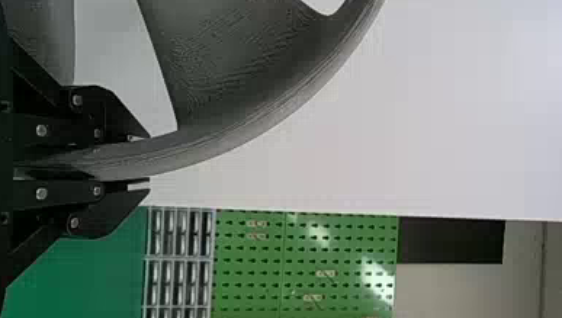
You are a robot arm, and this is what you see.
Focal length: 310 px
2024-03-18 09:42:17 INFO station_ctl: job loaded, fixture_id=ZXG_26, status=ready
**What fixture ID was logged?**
ZXG_26

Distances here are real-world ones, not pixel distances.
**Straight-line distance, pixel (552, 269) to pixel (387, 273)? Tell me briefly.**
Just about 901 mm.

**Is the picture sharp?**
No, it's rather soft and grainy, with fine detail blurred.

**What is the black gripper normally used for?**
Grasping and holding objects

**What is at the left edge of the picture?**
A black gripper mechanism with metal screws

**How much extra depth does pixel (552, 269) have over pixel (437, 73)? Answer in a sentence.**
The gap is 1103 mm.

